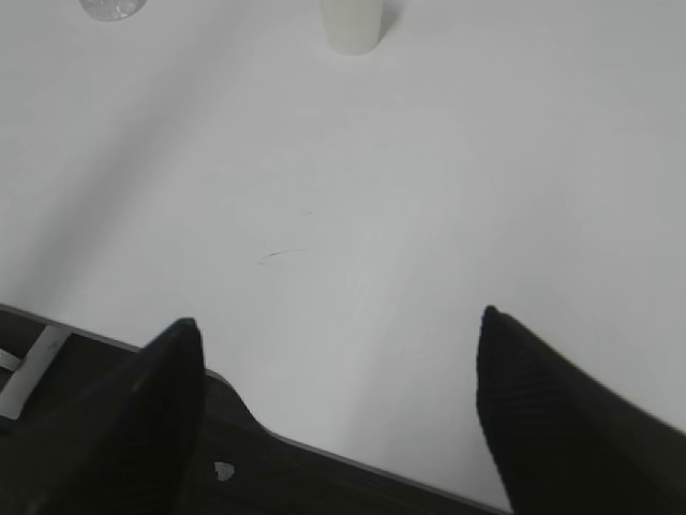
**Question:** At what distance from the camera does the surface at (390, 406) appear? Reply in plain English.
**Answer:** The surface at (390, 406) appears at a camera distance of 329 millimeters.

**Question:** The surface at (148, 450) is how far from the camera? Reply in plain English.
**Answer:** The surface at (148, 450) has a depth from the camera of 86 millimeters.

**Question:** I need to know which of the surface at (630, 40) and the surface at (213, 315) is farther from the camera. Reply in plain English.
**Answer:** Between the surface at (630, 40) and the surface at (213, 315), the greater distance from the camera belongs to the surface at (630, 40).

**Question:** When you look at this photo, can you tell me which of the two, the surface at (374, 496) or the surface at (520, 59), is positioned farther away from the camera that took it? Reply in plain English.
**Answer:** Between the surface at (374, 496) and the surface at (520, 59), the more distant from the lens is the surface at (374, 496).

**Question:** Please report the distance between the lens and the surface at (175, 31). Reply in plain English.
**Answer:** Relative to the camera, the surface at (175, 31) sits at a depth of 551 millimeters.

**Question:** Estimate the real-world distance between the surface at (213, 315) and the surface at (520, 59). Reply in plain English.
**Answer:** The vector from the surface at (213, 315) to the surface at (520, 59) has a length of 367 millimeters.

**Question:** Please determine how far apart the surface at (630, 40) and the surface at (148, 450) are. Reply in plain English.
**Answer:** The distance from the surface at (630, 40) to the surface at (148, 450) is 569 millimeters.

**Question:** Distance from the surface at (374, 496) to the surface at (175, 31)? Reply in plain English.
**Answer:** The direct distance between the surface at (175, 31) and the surface at (374, 496) works out to 931 millimeters.

